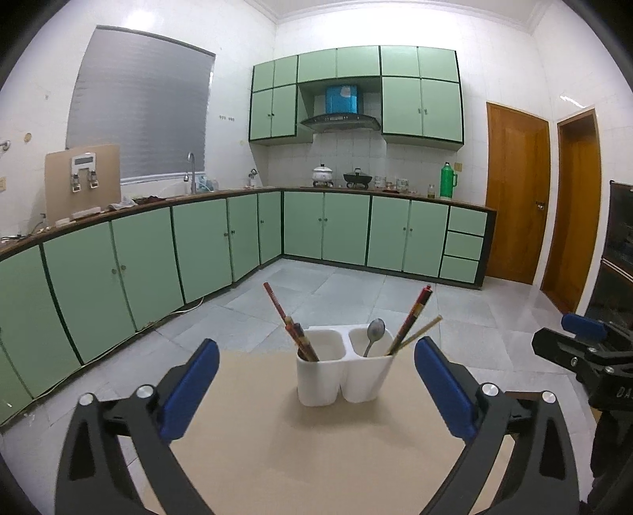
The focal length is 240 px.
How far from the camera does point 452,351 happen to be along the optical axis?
119.1 centimetres

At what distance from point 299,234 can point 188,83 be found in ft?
6.40

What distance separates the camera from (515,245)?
206.1 centimetres

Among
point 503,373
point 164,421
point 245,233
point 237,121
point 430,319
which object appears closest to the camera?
point 164,421

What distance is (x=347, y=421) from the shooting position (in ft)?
1.08

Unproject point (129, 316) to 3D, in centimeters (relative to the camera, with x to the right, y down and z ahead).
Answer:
(-108.8, 27.5, 108.9)

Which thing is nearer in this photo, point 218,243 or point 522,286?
point 218,243

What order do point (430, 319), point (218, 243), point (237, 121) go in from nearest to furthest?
point (430, 319) → point (218, 243) → point (237, 121)

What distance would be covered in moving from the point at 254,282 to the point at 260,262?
0.891 ft

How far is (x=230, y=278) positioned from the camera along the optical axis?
188.2cm

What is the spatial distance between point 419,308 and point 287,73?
9.333 ft

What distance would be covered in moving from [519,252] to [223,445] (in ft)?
10.11

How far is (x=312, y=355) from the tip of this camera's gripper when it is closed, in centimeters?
18.2

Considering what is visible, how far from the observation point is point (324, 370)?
1.031 feet

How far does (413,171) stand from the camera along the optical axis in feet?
7.56

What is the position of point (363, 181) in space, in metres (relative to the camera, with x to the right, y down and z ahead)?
(0.471, -0.880, 2.290)

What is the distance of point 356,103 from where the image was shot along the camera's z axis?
205.0 centimetres

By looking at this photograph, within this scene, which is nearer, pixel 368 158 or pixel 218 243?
pixel 218 243

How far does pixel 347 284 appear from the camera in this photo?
6.756 feet

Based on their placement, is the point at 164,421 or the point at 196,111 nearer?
the point at 164,421

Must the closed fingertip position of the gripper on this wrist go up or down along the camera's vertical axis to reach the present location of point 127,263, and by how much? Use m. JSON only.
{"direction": "up", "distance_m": 0.068}

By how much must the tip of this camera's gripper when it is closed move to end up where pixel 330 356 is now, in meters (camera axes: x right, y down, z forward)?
(0.023, 0.101, 0.232)

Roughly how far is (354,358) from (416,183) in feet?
8.18

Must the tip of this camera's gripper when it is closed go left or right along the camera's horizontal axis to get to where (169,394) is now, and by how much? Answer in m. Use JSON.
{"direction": "left", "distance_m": 0.056}

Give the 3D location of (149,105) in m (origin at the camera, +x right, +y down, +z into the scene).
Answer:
(-1.339, -1.316, 1.251)

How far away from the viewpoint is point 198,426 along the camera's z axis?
293 millimetres

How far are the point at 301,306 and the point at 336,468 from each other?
1455 mm
